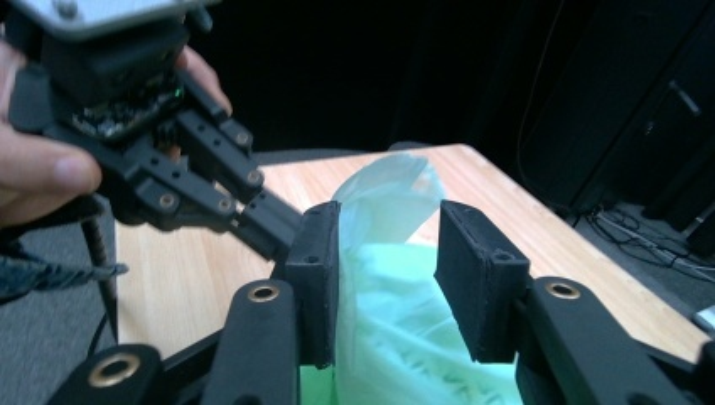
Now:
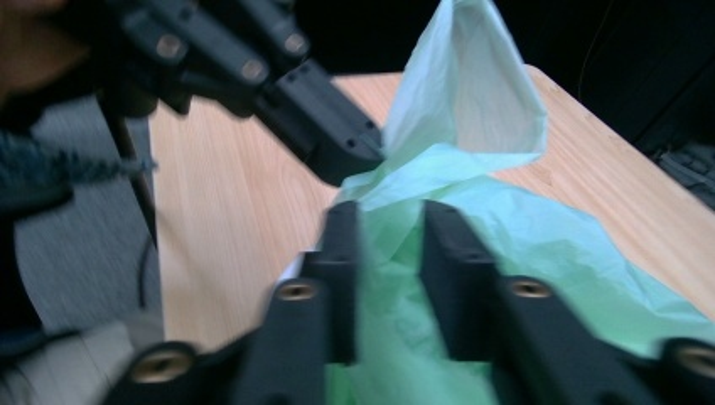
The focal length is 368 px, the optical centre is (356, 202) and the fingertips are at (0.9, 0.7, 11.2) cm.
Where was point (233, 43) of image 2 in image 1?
[209, 187]
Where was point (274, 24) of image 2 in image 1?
[238, 167]
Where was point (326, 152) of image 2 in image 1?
[281, 254]
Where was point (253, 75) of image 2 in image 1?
[226, 208]
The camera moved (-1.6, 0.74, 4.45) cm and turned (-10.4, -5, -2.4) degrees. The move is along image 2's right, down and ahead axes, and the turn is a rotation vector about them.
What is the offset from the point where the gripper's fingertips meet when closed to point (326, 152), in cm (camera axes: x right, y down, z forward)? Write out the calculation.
Match in image 1: (281, 254)
Lens distortion: small
With the camera's turn undone = (281, 254) rotated by (10.4, 5, 2.4) degrees = (314, 184)
Shift in y = 184 - 152 = 32 px
Pixels from centre = 184 - 202 = -18 px
Depth = (focal length * move down - pixels from centre * move ahead) / shift = (368 * 0.74 - (-18) * 4.45) / 32 = (272.32 - (-80.1)) / 32 = 352.42 / 32 = 11.0 cm
Right of the camera = (x - centre x) * depth / focal length = (326 - 356) * 11.0 / 368 = -0.9 cm
Down from the camera = (y - centre y) * depth / focal length = (152 - 202) * 11.0 / 368 = -1.5 cm
From the fingertips = (right, down, depth) - fingertips = (-0.9, -1.5, 11.0) - (0.9, 0.7, 11.2) = (-1.8, -2.2, -0.2) cm
Is that point where the fingertips would close? no
